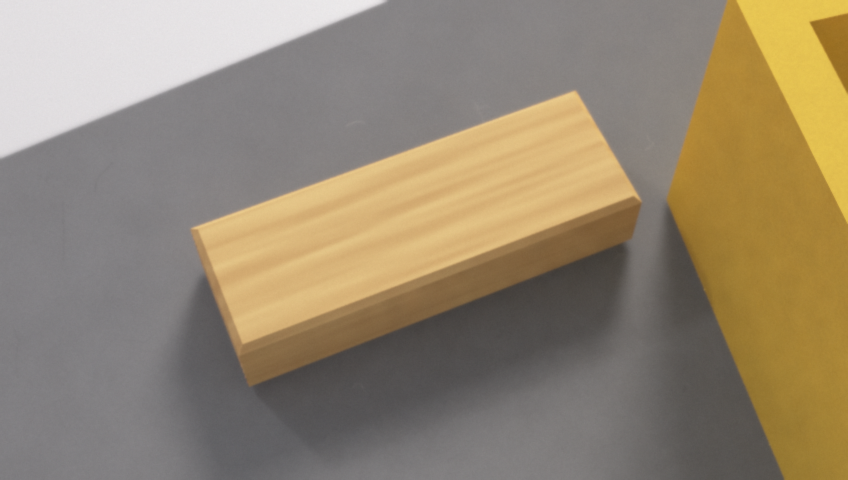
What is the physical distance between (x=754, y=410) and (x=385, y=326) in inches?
3.21

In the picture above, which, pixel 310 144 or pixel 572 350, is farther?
pixel 310 144

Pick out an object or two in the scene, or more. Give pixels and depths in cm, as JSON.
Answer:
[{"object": "block", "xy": [414, 235], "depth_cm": 27.5}]

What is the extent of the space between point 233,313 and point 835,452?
12.2 centimetres

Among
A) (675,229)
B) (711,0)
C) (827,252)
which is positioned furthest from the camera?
(711,0)

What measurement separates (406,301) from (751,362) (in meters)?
0.074

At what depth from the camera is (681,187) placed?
0.289 meters

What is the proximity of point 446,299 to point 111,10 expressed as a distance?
0.913m

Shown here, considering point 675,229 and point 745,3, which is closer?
point 745,3

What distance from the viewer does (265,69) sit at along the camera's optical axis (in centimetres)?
32.1

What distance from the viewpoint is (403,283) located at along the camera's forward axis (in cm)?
27.0

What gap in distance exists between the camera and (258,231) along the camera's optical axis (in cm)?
27.6

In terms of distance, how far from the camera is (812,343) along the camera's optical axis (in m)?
0.237

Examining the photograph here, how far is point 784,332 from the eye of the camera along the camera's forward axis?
250mm

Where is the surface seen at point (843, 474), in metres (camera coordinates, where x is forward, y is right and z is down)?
(0.238, 0.078, 0.043)

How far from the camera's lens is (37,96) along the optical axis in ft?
3.540

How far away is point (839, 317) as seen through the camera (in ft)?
0.733

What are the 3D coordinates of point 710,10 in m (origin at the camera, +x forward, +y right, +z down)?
(0.329, 0.074, -0.059)
